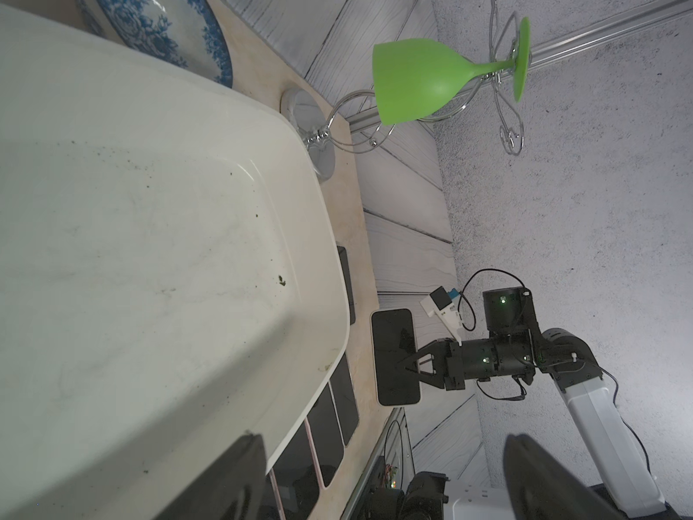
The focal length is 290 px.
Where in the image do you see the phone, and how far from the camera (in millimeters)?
[393, 391], 450 millimeters

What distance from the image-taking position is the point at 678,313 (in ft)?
1.78

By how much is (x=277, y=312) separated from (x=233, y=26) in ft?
1.15

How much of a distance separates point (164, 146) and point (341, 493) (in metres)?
0.50

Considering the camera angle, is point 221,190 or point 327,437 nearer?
point 221,190

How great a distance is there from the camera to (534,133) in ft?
2.11

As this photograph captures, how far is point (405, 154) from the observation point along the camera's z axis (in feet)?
2.46

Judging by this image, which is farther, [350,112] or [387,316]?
[350,112]

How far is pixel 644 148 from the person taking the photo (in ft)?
1.84

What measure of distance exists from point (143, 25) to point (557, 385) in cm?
59.5

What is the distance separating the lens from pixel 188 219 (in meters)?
0.29

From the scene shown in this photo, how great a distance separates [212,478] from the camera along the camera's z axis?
0.230 feet

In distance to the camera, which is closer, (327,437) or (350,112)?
(327,437)

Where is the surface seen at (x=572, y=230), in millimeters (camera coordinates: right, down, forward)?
(521, -63, 621)

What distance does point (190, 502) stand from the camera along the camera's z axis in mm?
64

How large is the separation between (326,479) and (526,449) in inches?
17.27

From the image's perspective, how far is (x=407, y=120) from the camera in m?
0.38

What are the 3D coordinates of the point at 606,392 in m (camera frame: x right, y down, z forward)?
(0.350, 0.167, 0.349)
